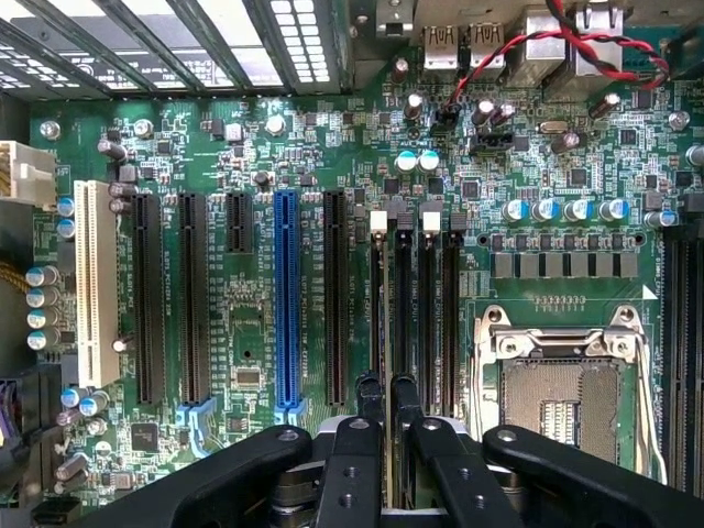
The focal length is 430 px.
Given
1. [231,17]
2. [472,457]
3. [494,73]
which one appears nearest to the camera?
[472,457]

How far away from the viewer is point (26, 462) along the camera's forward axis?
146mm

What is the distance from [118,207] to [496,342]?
0.168 metres

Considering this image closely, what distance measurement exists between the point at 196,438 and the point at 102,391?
0.172 feet

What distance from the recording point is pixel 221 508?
0.085 metres

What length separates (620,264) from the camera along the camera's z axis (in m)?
0.178

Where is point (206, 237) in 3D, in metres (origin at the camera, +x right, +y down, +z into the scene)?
(-0.063, -0.014, 0.189)

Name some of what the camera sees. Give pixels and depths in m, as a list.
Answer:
- open socket (561, 397): 0.183 m

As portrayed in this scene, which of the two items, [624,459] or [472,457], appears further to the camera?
[624,459]

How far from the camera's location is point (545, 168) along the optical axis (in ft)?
0.602

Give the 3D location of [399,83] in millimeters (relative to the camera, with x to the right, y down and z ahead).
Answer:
(21, -80, 184)

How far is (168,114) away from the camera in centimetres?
18.8

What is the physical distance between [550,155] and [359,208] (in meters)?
0.085

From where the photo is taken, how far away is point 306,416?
190 millimetres

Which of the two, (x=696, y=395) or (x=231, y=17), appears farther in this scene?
(x=696, y=395)

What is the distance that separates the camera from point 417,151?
0.185 metres

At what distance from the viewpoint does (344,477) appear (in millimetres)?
84

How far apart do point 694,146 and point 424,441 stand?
0.177 m
